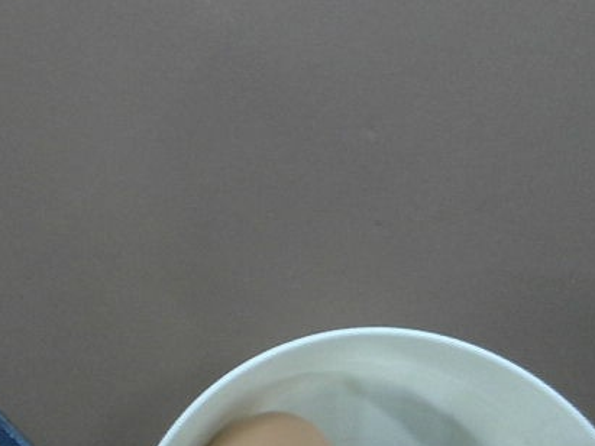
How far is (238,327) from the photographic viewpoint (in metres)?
0.200

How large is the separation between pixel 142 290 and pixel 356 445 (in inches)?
3.07

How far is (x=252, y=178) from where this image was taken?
20.8 cm

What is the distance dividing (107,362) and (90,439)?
0.023 metres

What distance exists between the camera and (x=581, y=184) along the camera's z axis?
0.206 meters

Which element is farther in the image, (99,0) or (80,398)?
(99,0)

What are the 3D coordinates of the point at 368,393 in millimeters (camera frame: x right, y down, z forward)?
(20, 48, 190)

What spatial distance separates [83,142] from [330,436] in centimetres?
11.8

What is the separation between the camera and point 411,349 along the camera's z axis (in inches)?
6.45

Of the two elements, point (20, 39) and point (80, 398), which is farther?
point (20, 39)

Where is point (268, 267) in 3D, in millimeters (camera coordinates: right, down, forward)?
(-9, 13, 203)

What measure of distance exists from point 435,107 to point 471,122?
0.038ft

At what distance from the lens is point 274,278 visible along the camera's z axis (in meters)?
0.202

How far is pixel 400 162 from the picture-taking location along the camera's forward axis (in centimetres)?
20.9

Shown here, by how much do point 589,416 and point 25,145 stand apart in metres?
0.188

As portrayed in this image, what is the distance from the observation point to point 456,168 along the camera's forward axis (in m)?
0.208

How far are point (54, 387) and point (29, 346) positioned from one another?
0.048ft

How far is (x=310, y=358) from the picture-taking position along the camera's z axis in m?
0.169

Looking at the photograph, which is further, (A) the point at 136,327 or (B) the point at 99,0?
(B) the point at 99,0

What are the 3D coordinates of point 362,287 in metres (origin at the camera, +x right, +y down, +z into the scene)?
(0.019, 0.019, 0.201)

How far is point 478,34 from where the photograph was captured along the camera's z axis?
21.6 centimetres
